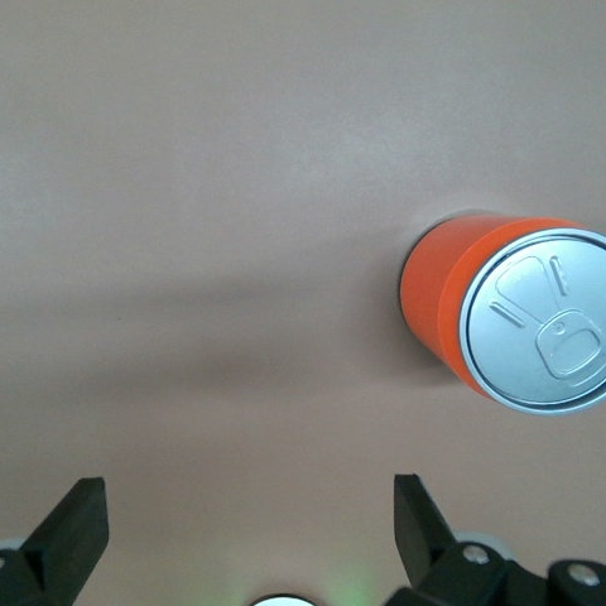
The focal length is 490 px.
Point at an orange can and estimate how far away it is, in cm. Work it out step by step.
Pixel: (534, 306)
Opposite edges: (484, 394), (566, 221)
Apparent size = √((566 - 484)² + (394 - 221)²) = 191 px
True size ≈ 16.1 cm
Depth = focal length · true size / apparent size = 490 · 16.1 / 191 = 41.3 cm
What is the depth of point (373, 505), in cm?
68.0
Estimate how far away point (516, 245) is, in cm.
40.4
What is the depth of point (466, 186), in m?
0.586
